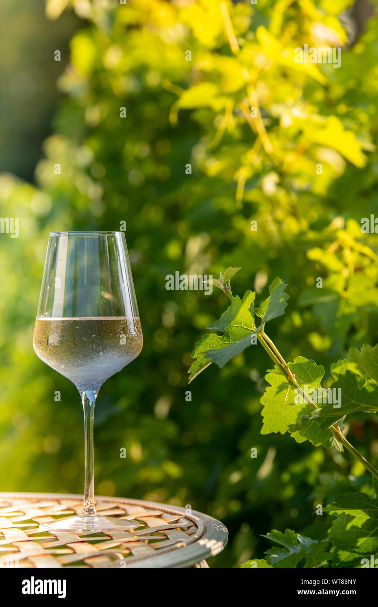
Edge to edge, the wine glass at pixel (88, 334) spans 9 cm.
From the image, the width of the green leaf at pixel (291, 409) is estimated at 5 cm.
Comparing the wine glass at pixel (88, 334) with the glass stem at pixel (88, 450) by longest dimension, the larger is the wine glass.
Along its longest axis, the glass base at pixel (89, 525) measures 8 cm.
